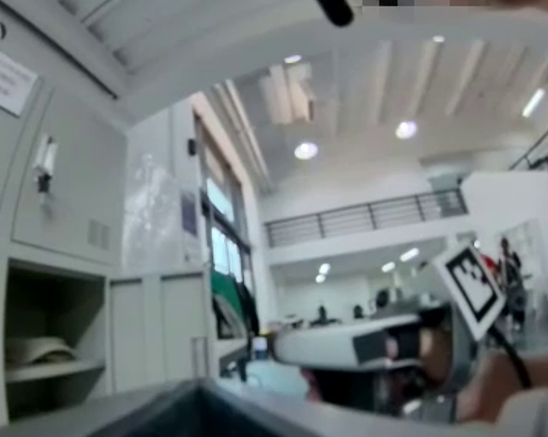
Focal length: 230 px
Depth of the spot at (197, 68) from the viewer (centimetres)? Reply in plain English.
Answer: Looking through the camera, the spot at (197, 68) is about 130.5 cm away.
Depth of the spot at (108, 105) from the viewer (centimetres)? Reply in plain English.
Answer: Looking through the camera, the spot at (108, 105) is about 122.4 cm away.
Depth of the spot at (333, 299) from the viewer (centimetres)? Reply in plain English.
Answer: Looking through the camera, the spot at (333, 299) is about 616.4 cm away.
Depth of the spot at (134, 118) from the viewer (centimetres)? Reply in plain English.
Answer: Looking through the camera, the spot at (134, 118) is about 144.6 cm away.
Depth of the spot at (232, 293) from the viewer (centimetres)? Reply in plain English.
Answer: Looking through the camera, the spot at (232, 293) is about 208.4 cm away.
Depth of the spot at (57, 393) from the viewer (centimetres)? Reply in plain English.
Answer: Looking through the camera, the spot at (57, 393) is about 36.8 cm away.
